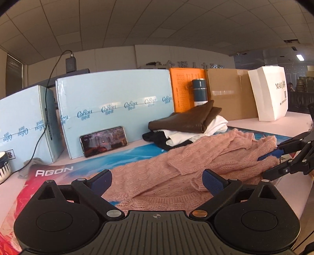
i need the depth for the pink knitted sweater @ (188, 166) Somewhere near 267 millimeters.
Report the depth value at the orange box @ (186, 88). 673 millimeters.
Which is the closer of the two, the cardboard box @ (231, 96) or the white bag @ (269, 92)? The white bag is nearer the lens.
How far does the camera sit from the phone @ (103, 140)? Somewhere near 480 millimeters.
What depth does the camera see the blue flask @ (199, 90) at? I'd estimate 626 millimeters.
